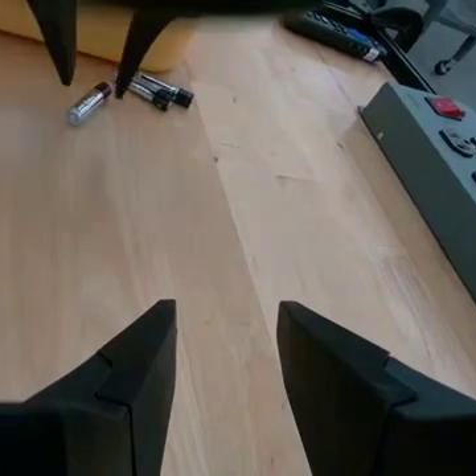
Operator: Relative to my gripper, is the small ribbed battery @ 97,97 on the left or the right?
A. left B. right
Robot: A
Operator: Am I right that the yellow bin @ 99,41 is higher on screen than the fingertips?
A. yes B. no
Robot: A
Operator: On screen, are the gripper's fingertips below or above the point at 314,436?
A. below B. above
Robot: B
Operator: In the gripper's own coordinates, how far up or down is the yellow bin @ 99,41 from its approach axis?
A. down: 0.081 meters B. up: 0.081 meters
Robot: B
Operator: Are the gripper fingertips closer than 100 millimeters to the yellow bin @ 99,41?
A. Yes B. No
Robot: B
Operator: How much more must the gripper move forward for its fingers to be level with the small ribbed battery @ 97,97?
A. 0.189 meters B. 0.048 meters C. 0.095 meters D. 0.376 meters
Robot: A
